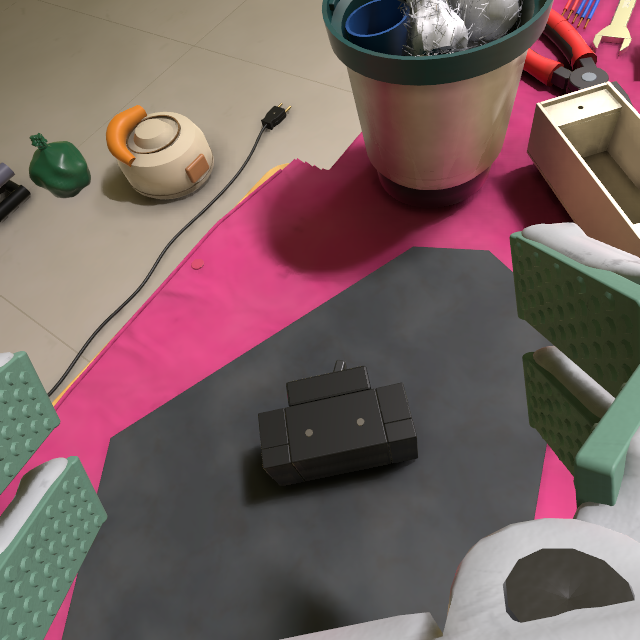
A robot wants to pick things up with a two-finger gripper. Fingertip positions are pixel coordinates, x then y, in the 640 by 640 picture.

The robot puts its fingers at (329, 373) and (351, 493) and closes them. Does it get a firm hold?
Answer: Yes

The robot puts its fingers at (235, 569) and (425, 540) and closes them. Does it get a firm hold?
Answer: No

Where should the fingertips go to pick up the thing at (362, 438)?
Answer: [[314, 362], [379, 510]]

